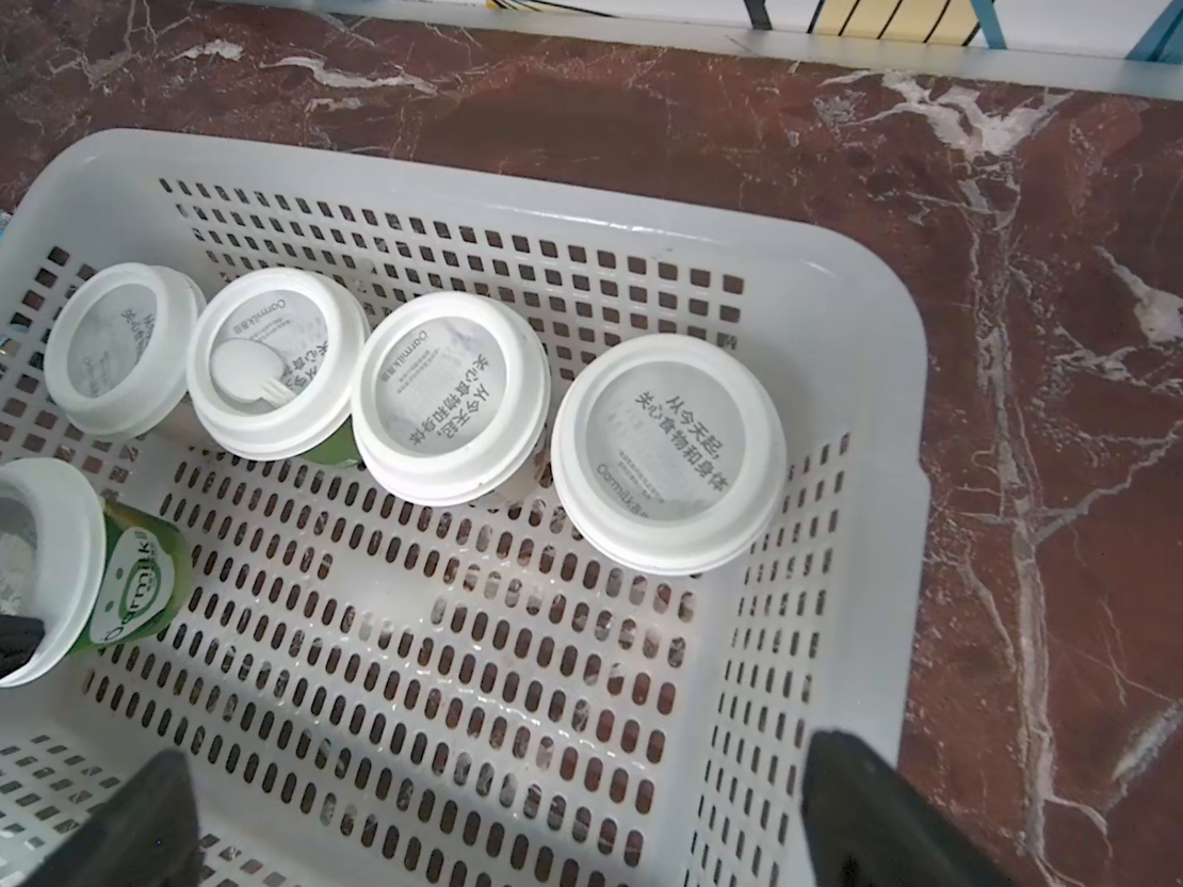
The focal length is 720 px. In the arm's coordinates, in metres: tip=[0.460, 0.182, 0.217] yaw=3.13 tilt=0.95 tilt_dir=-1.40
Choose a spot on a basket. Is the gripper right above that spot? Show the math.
Basket: pixel (489, 732)
Where the gripper would land: (626, 754)
Offset right in the picture ≈ -0.052 m
Offset up in the picture ≈ 0.006 m
Picture right, in the arm's axes = (cos(yaw), sin(yaw)) = (cos(3.13), sin(3.13)) = (-1.000, 0.012)
Picture up, in the arm's axes = (-sin(yaw), cos(yaw)) = (-0.012, -1.000)
Move = offset right × picture right + offset up × picture up = -0.052 × (-1.000, 0.012) + 0.006 × (-0.012, -1.000) = (0.052, -0.007) m
Goal = tip + move = (0.460, 0.182) + (0.052, -0.007) = (0.512, 0.175) m
Distance to move = √(0.052² + (-0.007)²) = 0.052 m
Lined up (within 0.02 m)? 0.052 ≥ 0.02, so no
